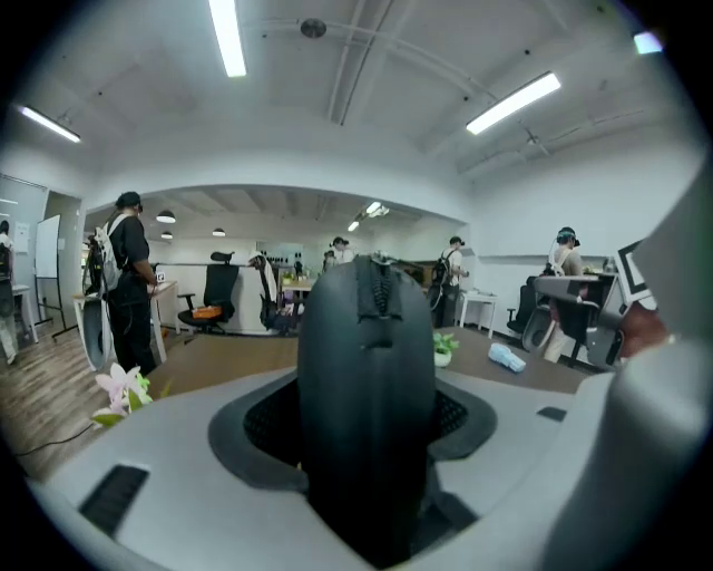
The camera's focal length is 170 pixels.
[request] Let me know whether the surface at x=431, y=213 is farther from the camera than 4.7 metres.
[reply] Nope
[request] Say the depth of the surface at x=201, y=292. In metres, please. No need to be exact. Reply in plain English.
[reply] The z-distance from the camera to the surface at x=201, y=292 is 1.7 metres.
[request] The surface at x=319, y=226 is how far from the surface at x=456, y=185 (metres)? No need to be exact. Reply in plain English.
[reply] A string stretched from the surface at x=456, y=185 to the surface at x=319, y=226 would measure 4.4 metres.
